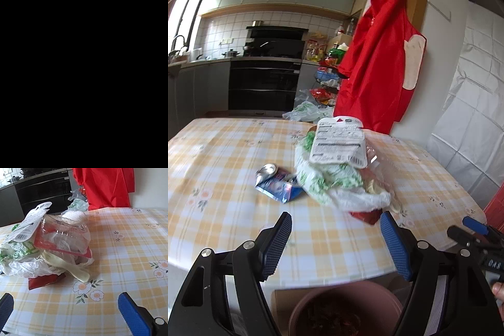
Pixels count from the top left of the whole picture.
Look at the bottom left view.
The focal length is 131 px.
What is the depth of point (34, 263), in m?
0.238
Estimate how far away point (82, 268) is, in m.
0.288
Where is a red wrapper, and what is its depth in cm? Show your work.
Location: (44, 281)
Endpoints: (28, 284), (64, 277)
Size in the image = sqrt((64 - 28)^2 + (284 - 277)^2) = 37 px
Real size ≈ 8.1 cm
Distance from the camera = focal length * real size / size in the image = 131 * 8.1 / 37 = 28.7 cm
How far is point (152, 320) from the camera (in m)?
0.066
